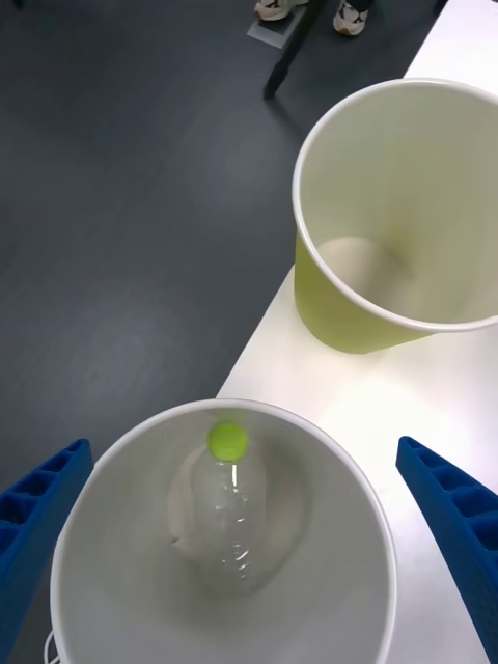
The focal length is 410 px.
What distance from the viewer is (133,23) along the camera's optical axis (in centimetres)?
151.2

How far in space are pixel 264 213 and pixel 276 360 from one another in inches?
36.27

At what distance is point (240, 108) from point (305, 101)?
0.770 feet

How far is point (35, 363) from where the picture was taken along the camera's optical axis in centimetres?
119.7

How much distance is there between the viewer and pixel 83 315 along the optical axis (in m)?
1.23

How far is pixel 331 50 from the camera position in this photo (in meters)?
1.51

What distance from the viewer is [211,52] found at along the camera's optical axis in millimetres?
1483

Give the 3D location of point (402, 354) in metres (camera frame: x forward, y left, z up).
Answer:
(0.507, -0.193, -0.025)

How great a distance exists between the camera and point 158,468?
0.39 meters

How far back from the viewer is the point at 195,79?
57.05 inches

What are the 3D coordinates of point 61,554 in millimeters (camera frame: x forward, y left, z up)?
(240, 110, -131)

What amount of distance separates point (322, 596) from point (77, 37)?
1877mm

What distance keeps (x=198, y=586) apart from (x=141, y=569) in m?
0.09

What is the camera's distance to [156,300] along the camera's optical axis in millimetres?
1250

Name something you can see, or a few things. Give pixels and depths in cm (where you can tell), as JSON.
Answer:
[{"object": "gray bin", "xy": [342, 591], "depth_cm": 29.8}, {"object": "plastic bottle", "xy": [230, 503]}]

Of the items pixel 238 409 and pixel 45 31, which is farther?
pixel 45 31

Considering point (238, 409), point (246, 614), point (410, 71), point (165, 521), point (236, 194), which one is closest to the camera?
point (238, 409)

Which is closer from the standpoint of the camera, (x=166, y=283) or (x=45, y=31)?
(x=166, y=283)
